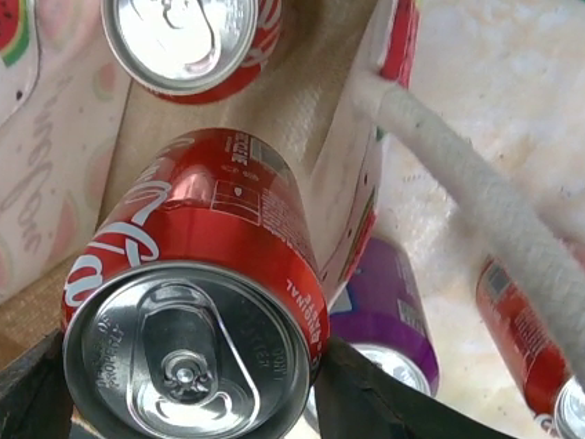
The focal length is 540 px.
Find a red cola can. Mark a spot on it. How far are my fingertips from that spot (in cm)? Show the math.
Where the fingertips would meet: at (202, 337), depth ≈ 14.9 cm
Red cola can: at (196, 322), depth ≈ 11.3 cm
Forward = object depth - fingertip depth = 11.3 - 14.9 = -3.6 cm
Right of the fingertips ≈ 0.0 cm
Down from the fingertips ≈ -0.8 cm
Total distance = √(forward² + right² + down²) = √((-3.6)² + 0.0² + (-0.8)²) = 3.7 cm
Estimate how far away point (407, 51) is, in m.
0.143
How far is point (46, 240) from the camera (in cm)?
27.9
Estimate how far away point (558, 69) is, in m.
0.262
